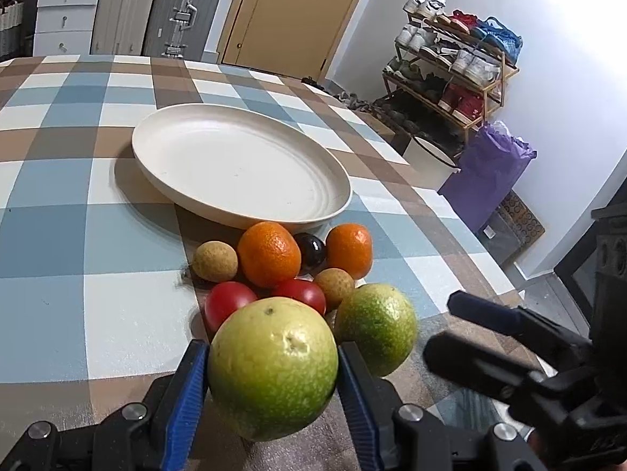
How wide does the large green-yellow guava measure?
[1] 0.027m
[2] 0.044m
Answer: 2
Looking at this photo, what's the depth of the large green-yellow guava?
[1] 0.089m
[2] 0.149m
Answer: 1
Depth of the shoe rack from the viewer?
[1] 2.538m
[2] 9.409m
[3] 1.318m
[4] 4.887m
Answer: 3
